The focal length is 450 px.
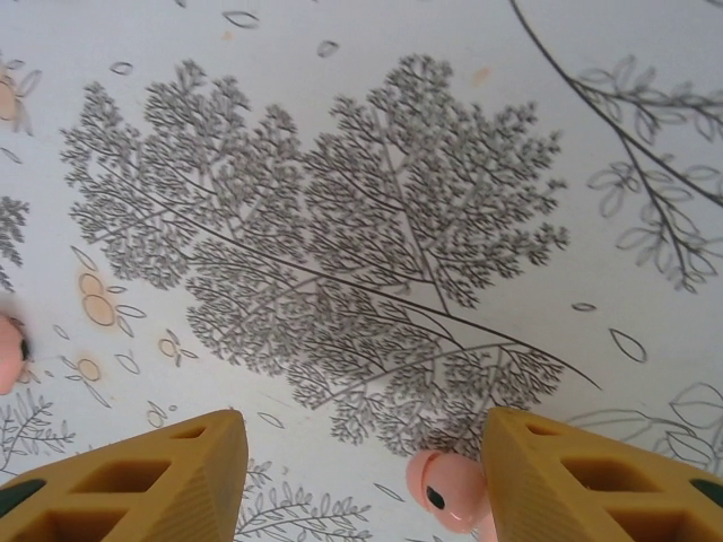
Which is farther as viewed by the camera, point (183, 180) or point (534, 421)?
point (183, 180)

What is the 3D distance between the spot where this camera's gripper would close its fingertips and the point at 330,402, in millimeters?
21

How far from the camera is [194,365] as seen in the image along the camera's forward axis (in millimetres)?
124

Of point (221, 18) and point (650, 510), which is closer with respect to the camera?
point (650, 510)

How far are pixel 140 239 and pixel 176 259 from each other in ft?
0.04

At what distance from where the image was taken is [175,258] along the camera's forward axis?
0.373 ft

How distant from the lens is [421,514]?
11.6cm

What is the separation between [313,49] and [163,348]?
0.09 m

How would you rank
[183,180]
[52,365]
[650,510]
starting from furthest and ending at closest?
[52,365] > [183,180] > [650,510]

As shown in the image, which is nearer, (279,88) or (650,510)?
(650,510)

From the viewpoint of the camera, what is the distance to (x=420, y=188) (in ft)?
0.29

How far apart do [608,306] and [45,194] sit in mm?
141

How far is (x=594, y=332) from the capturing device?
0.284ft

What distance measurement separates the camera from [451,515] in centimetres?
10.3

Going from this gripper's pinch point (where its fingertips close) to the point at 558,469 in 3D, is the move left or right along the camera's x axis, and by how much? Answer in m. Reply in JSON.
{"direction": "right", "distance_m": 0.029}

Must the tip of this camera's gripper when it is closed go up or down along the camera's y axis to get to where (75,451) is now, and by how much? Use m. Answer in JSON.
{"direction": "down", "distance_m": 0.030}

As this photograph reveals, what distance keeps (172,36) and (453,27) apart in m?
0.06

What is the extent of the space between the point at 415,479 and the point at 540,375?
0.04 meters

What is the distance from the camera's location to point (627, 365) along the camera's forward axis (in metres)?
0.09

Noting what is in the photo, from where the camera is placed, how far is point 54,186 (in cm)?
11.9

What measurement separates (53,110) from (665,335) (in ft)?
0.48

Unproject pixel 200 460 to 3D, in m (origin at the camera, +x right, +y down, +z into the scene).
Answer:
(-0.026, 0.030, 0.071)

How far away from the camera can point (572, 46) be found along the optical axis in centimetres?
7.3

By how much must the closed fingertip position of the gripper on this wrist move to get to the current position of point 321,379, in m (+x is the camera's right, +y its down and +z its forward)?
(-0.011, -0.007, 0.018)

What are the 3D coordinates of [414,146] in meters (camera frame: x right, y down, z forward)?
(0.010, -0.024, 0.086)

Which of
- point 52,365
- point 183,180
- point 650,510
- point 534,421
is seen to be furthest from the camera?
point 52,365

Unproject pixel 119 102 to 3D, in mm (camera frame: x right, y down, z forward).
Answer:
(-57, -40, 104)
